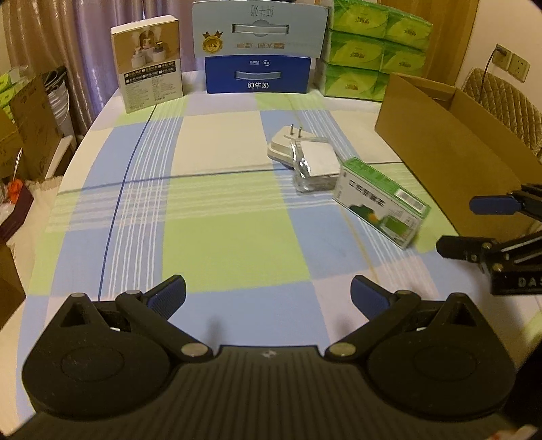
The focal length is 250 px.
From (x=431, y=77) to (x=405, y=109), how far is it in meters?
0.652

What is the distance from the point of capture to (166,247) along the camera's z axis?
0.254 meters

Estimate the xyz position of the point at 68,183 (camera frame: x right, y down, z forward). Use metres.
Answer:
(-0.318, -0.057, 0.286)

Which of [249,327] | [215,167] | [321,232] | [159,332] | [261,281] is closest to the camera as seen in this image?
[159,332]

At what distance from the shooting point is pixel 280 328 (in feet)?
0.715

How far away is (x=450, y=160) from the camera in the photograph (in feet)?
0.969

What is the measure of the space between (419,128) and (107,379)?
431mm

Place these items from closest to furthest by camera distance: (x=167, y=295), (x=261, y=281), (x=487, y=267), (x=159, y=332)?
(x=159, y=332), (x=167, y=295), (x=487, y=267), (x=261, y=281)

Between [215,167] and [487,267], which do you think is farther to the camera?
[215,167]

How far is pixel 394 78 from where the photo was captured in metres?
0.355

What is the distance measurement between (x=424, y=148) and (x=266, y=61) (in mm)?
338

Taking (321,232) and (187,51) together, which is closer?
(321,232)

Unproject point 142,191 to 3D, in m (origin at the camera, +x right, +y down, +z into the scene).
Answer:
(-0.176, -0.039, 0.296)

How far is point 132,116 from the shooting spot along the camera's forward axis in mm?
400

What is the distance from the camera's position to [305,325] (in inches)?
8.74

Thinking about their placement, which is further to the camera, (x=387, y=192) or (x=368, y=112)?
(x=368, y=112)

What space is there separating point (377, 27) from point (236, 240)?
510 millimetres

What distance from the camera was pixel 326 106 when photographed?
19.12 inches

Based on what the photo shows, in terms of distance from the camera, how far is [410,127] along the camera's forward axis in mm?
356

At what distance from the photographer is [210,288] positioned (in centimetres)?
23.3

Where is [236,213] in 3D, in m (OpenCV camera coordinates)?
(-0.050, -0.010, 0.293)

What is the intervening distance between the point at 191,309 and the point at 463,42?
3.861 feet

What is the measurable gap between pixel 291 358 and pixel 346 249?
0.232m
